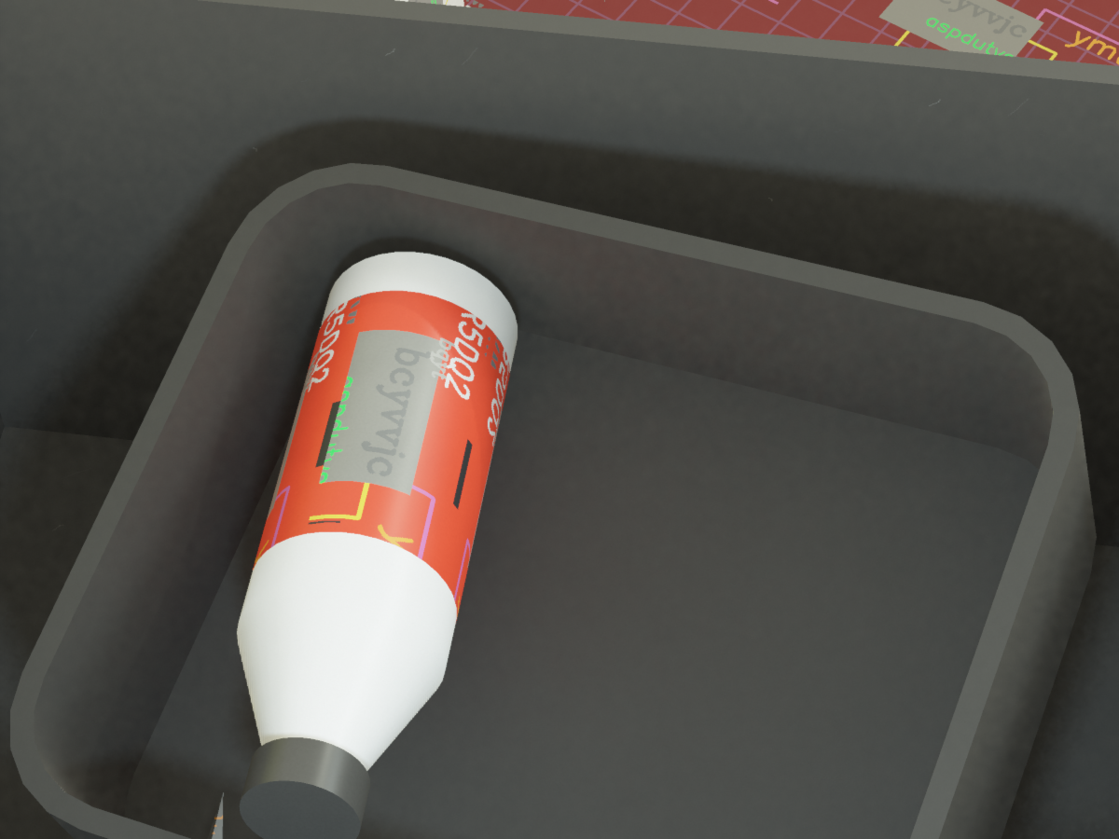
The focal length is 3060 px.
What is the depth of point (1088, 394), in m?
0.927
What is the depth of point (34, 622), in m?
0.984
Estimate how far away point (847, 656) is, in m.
0.810
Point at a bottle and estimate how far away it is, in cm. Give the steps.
Location: (369, 533)
Edge pixels: (265, 528), (466, 573)
Size in pixels = √((466 - 265)² + (573 - 528)²) = 206 px
Physical size ≈ 5.3 cm
Depth = focal length · physical size / size in pixels = 3060 · 5.3 / 206 = 78.7 cm
